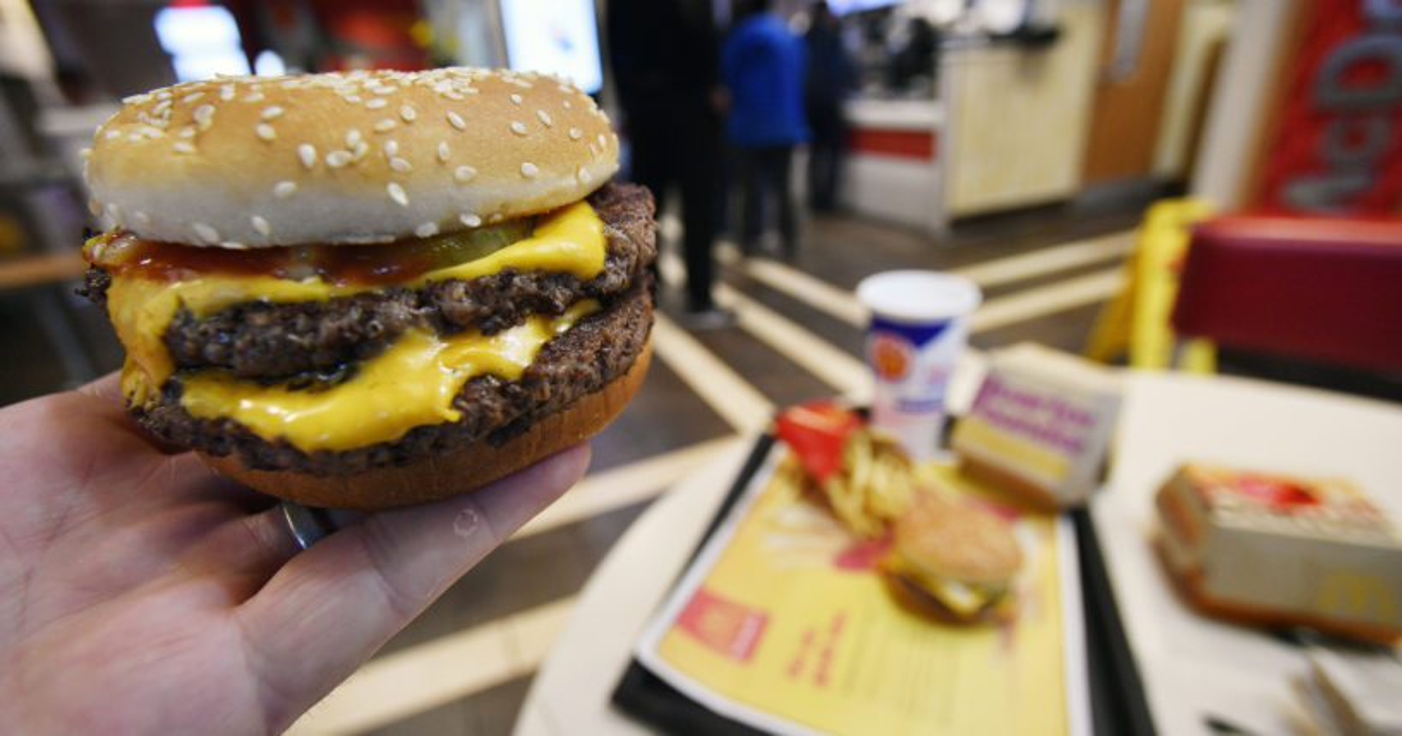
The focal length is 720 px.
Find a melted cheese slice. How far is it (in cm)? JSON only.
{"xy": [220, 292], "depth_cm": 13.0}
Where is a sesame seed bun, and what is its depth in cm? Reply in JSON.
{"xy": [347, 156], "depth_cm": 12.5}
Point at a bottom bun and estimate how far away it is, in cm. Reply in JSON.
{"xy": [450, 464], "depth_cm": 14.3}
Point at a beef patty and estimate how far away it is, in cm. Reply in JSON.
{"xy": [402, 311], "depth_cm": 13.4}
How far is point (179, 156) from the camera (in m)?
0.125
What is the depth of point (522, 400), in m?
0.143
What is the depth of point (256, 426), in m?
0.129
